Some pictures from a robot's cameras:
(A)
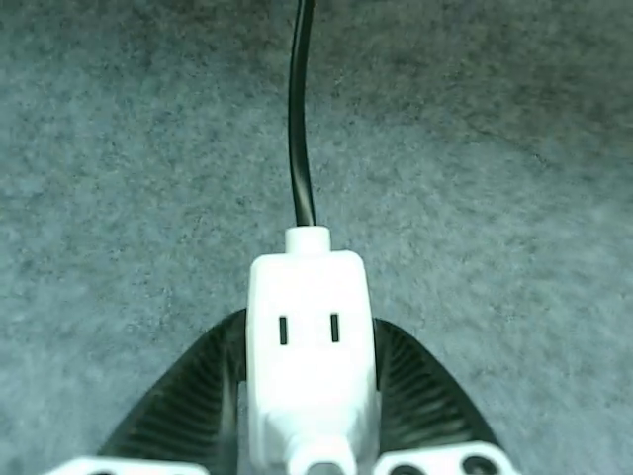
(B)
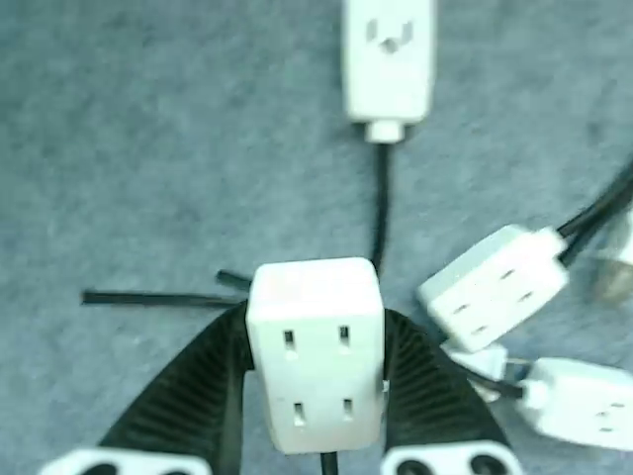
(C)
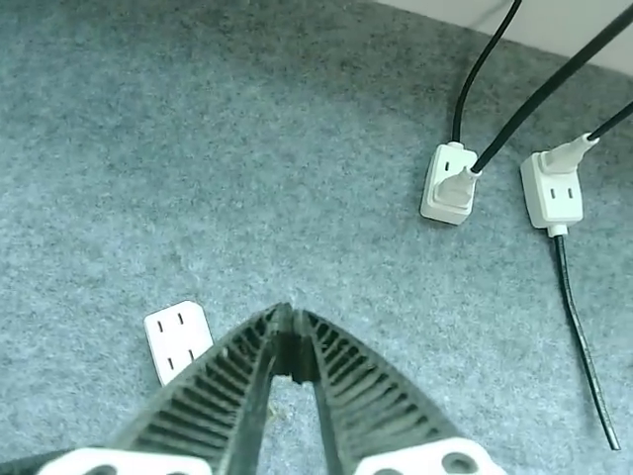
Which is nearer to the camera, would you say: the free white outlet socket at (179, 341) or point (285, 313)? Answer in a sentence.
Comparing how far the free white outlet socket at (179, 341) and point (285, 313) are from the camera, the nearer is point (285, 313).

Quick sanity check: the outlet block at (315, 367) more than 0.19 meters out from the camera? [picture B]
no

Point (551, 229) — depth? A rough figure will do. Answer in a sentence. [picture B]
The estimated depth of point (551, 229) from the camera is 0.18 meters.

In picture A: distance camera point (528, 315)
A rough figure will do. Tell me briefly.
Point (528, 315) appears at a camera distance of 0.18 meters.

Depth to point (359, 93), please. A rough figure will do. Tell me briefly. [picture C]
The camera sees point (359, 93) at a depth of 0.31 meters.

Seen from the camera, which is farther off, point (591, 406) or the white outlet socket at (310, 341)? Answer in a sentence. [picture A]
Of point (591, 406) and the white outlet socket at (310, 341), the one farther from the camera is point (591, 406).

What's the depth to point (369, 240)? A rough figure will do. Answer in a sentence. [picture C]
Seen from the camera, point (369, 240) lies at a depth of 0.28 meters.

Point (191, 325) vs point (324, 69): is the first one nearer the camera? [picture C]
yes

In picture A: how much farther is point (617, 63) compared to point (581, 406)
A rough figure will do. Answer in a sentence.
The depth of point (617, 63) exceeds that of point (581, 406) by 0.04 meters.

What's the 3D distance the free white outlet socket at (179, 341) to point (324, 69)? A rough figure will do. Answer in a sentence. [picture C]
The straight-line distance between the free white outlet socket at (179, 341) and point (324, 69) is 0.20 meters.

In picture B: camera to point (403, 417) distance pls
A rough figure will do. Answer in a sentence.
Relative to the camera, point (403, 417) sits at a depth of 0.09 meters.

